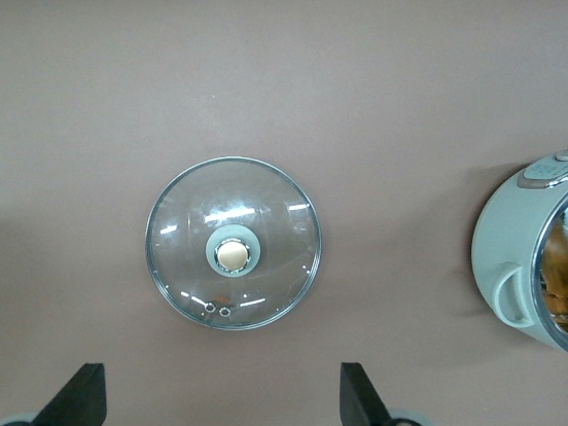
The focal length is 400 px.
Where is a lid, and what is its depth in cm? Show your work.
Pixel: (233, 235)
Edge pixels: (146, 242), (320, 242)
Apparent size = 320 - 146 = 174 px
True size ≈ 23.7 cm
Distance from the camera = focal length × true size / apparent size = 400 × 23.7 / 174 = 54.5 cm
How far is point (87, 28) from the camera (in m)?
0.50
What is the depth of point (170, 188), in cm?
53.2
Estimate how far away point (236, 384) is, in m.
0.58
